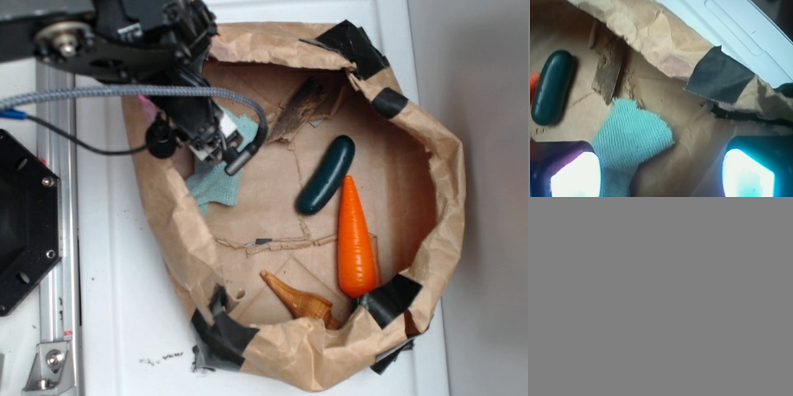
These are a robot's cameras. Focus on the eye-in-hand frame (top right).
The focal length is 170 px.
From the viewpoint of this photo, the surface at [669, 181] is seventeen centimetres away.
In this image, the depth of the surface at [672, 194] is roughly seventeen centimetres.
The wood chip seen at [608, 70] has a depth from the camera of seventeen centimetres.
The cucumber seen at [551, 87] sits sixteen centimetres from the camera.
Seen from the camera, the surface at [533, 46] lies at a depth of eighteen centimetres.
